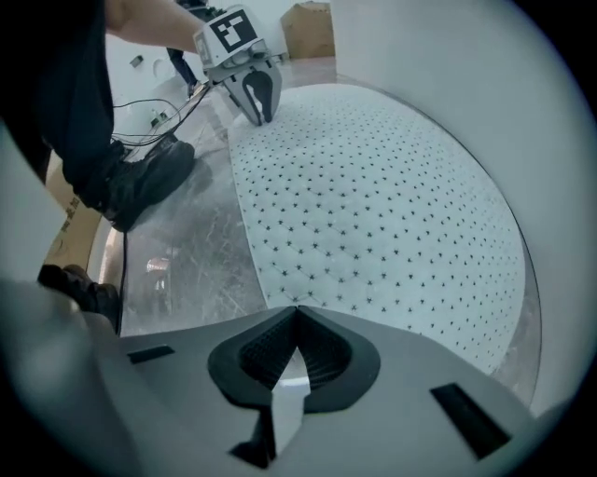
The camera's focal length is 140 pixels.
Prompt: How far does the camera sit from pixel <309, 141>?
Response: Pixel <309, 141> sits 17.1 cm from the camera.

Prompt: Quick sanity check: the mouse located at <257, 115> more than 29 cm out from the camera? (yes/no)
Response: This image doesn't seem to have a mouse in it.

Prompt: Measure the straight-line distance from pixel <280, 272> to pixel <291, 192>.
Response: The distance from pixel <280, 272> to pixel <291, 192> is 8.4 cm.

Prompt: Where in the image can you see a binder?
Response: This photo doesn't show any binder.

